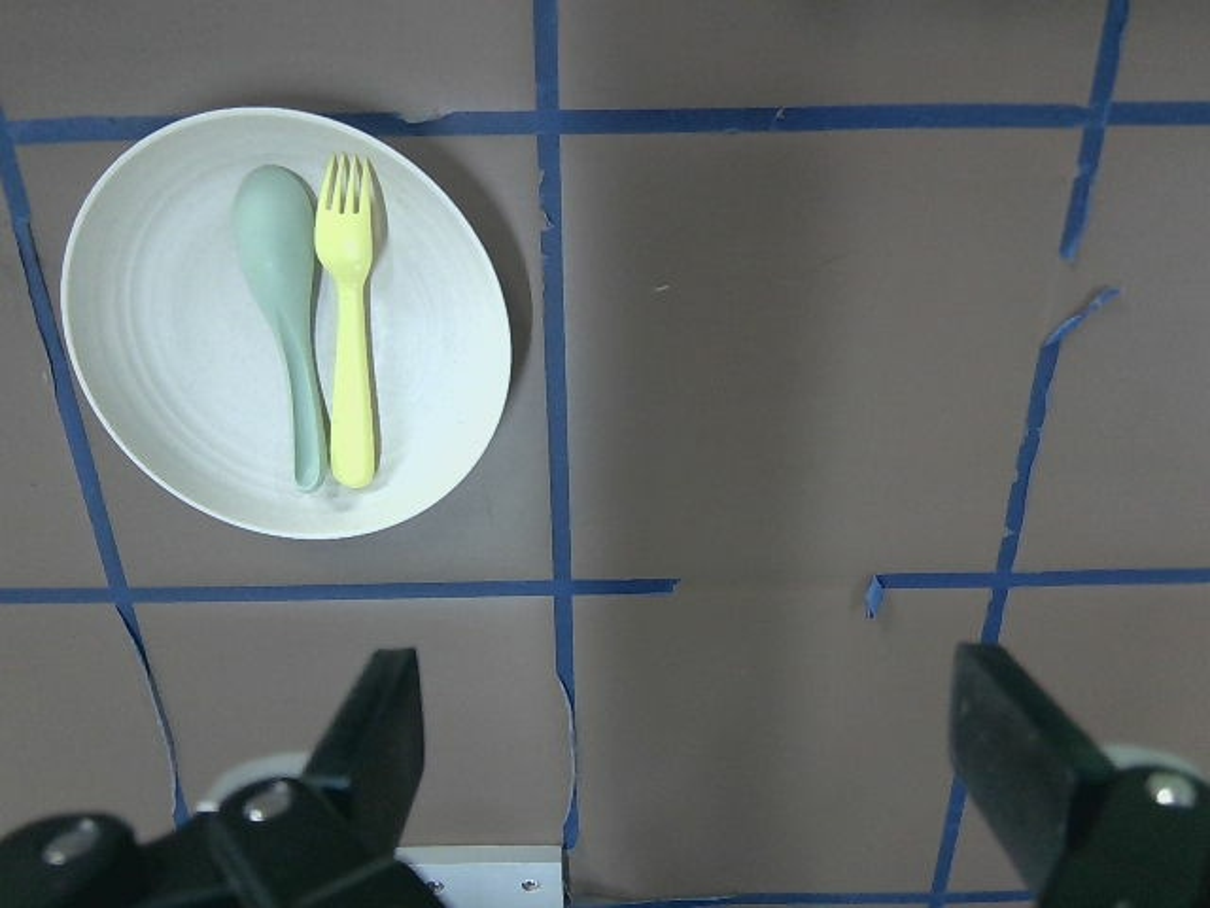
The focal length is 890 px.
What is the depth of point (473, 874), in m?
0.556
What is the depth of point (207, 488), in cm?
42.9
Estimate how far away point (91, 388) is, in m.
0.402
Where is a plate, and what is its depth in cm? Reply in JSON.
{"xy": [174, 354], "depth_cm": 42.0}
